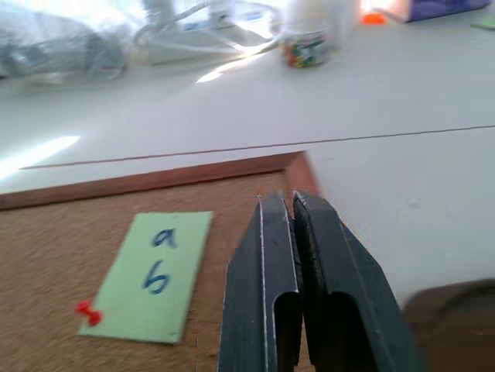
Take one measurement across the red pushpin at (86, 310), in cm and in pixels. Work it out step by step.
True size ≈ 1.4 cm
Opposite edges: (78, 302), (99, 322)
Apparent size = √((99 - 78)² + (322 - 302)²) = 29 px
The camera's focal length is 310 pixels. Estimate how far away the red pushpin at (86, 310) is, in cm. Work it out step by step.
Depth = focal length · true size / apparent size = 310 · 1.4 / 29 = 15.0 cm
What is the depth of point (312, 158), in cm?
24.8
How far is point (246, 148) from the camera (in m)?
0.272
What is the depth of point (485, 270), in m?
0.160
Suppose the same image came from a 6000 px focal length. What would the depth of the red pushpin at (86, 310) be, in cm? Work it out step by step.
Depth = focal length · true size / apparent size = 6000 · 1.4 / 29 = 289.7 cm
